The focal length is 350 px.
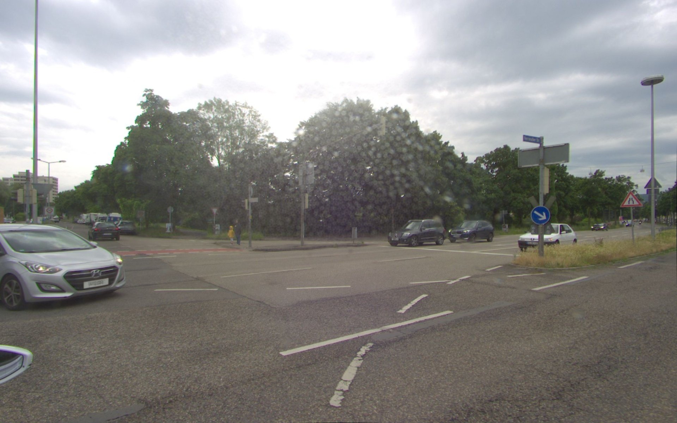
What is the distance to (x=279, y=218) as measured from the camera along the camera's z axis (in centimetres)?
3750

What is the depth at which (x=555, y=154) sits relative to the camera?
37.2ft

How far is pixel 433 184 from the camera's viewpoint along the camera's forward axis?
3900 cm

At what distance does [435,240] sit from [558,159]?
11.9m

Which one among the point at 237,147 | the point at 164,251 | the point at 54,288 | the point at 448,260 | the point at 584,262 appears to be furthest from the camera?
the point at 237,147

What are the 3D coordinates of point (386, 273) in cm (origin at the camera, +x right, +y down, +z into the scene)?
(142, 156, 1021)

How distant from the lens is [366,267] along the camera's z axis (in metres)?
11.4

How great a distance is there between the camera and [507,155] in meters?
53.6

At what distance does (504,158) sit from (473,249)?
44.0 metres

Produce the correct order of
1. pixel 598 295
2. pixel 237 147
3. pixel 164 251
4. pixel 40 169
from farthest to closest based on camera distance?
pixel 237 147 → pixel 40 169 → pixel 164 251 → pixel 598 295

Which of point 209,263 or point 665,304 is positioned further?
point 209,263

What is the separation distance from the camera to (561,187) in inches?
2557

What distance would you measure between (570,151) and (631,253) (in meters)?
6.29

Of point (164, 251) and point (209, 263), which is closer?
point (209, 263)

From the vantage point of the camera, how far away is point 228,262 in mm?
12787

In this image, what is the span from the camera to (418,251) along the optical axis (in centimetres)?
1806

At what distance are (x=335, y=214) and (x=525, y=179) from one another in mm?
34619

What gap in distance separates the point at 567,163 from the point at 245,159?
31.0 m

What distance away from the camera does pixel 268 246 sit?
2211cm

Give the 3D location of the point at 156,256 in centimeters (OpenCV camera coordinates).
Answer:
(-783, 159, 1482)

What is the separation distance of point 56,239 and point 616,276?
1439cm

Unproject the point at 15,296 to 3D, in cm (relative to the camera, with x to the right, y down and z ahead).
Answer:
(-553, 129, 592)

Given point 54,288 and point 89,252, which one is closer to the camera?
point 54,288
